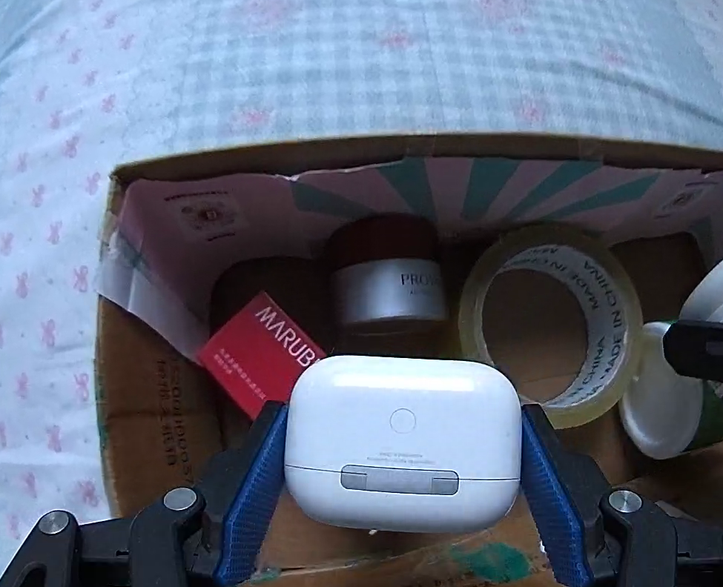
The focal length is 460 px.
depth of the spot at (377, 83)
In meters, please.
~0.253 m.
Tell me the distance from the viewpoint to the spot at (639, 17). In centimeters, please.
~27.7 cm.
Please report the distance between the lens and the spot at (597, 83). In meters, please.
~0.258 m.
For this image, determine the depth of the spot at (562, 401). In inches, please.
~7.5 in.
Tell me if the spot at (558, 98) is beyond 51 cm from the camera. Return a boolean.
False
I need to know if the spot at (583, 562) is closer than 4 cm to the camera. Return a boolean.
False
